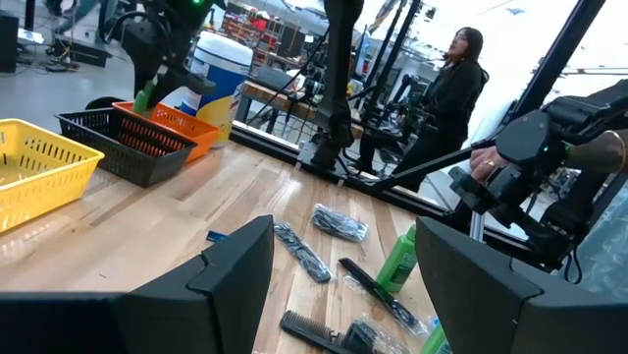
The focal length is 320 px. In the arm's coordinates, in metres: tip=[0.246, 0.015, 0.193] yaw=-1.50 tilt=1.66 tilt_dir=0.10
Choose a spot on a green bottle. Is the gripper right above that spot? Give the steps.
Green bottle: at (399, 264)
Going straight down, the gripper lands: below the picture
Gap right in the picture ~ 0.155 m
Gap up in the picture ~ 0.276 m
Picture right, in the arm's axes = (cos(yaw), sin(yaw)) = (cos(-1.50), sin(-1.50)) = (0.071, -0.997)
Picture up, in the arm's axes = (-sin(yaw), cos(yaw)) = (0.997, 0.071)
Move = gap right * picture right + gap up * picture up = 0.155 * (0.071, -0.997) + 0.276 * (0.997, 0.071) = (0.286, -0.135) m
Goal = tip + move = (0.246, 0.015) + (0.286, -0.135) = (0.532, -0.120) m
Length of the move = sqrt(0.286**2 + (-0.135)**2) = 0.316 m
Lined up (within 0.02 m)? 0.316 >= 0.02, so no
